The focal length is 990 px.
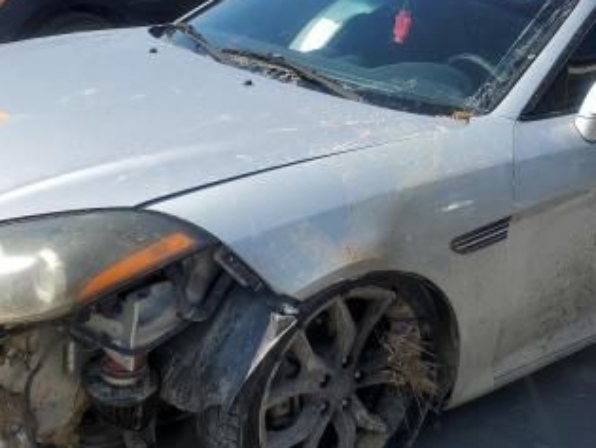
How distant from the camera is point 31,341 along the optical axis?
2.42 meters

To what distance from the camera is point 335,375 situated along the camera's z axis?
277 cm

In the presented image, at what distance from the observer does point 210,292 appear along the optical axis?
247cm

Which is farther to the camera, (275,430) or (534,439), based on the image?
(534,439)

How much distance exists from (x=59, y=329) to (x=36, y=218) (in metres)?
0.28

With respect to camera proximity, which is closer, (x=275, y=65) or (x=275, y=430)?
(x=275, y=430)

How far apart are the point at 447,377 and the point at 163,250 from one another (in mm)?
1093

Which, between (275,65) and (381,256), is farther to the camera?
(275,65)

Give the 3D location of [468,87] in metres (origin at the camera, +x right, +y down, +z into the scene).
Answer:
(0.54, -0.43, 3.10)

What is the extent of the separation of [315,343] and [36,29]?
3.66 meters

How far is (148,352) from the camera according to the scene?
245cm

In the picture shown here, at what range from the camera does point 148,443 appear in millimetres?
2833

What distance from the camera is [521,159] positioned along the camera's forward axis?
2.94m

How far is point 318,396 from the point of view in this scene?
2.76m

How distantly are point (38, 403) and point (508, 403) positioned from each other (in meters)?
1.73

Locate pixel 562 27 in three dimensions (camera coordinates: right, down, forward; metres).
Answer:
(0.87, -0.65, 3.20)

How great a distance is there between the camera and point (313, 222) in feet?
8.15

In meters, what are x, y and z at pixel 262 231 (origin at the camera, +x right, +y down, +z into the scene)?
(-0.09, 0.02, 2.41)

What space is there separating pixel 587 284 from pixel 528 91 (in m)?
0.70

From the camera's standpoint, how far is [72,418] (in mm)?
2594

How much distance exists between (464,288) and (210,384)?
827 millimetres
